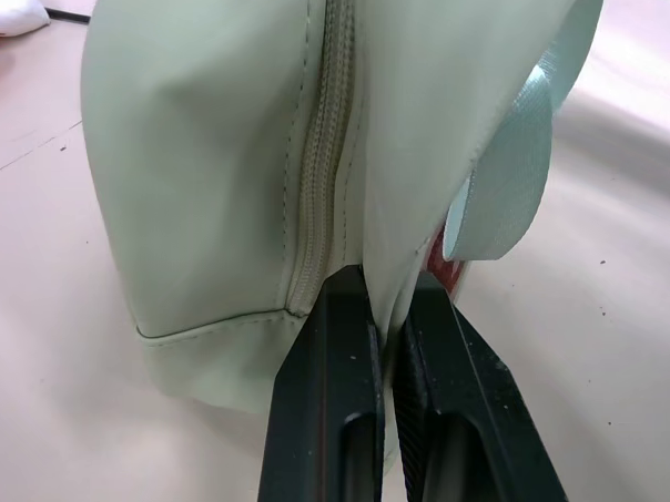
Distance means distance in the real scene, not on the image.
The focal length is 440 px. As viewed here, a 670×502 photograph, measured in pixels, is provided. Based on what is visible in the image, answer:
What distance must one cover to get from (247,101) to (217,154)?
0.013m

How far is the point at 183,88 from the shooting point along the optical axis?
0.080 metres

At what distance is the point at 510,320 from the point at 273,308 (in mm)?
139

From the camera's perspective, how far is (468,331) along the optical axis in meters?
0.067

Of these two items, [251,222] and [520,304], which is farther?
[520,304]

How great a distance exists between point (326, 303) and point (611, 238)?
0.237m

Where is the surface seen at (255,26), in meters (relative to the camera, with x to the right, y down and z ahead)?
(-0.014, -0.040, 0.078)

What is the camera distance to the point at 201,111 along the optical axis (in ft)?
0.273

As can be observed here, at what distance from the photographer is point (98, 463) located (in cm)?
15.8

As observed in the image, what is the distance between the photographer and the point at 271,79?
8.3 centimetres

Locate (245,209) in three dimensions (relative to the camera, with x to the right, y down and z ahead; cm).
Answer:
(-1.9, -0.9, 9.7)

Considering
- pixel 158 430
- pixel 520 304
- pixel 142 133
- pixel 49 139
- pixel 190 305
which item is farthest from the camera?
pixel 49 139

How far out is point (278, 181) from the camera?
96mm

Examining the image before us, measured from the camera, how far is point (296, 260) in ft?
0.350

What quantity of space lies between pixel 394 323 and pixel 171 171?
5.4 centimetres

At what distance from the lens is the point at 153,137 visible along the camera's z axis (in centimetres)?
8.5

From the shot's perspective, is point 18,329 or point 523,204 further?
point 18,329

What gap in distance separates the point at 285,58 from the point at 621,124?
0.333 m

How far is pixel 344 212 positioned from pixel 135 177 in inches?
1.72

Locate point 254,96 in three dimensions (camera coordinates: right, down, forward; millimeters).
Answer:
(-15, -29, 84)

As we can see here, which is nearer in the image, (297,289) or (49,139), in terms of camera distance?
(297,289)

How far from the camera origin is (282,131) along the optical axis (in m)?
0.090

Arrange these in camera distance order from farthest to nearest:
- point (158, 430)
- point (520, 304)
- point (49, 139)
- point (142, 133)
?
1. point (49, 139)
2. point (520, 304)
3. point (158, 430)
4. point (142, 133)
